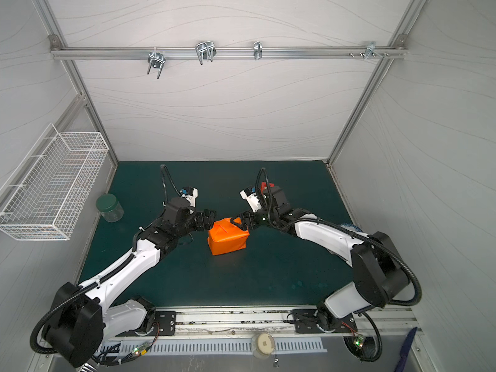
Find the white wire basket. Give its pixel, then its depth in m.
(45, 196), 0.700 m
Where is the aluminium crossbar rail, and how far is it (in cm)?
(385, 52), 81.6 cm
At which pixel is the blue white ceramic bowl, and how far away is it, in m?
(349, 226), 0.939 m
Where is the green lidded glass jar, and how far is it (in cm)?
(112, 210), 94.0 cm
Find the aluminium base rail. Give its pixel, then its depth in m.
(248, 322), 0.765 m
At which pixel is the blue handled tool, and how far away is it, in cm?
(406, 347), 71.2 cm
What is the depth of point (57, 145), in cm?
77.0
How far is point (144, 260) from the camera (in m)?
0.526
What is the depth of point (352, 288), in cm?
53.2
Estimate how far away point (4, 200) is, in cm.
59.0
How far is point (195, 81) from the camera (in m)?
0.931
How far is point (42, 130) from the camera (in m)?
0.718
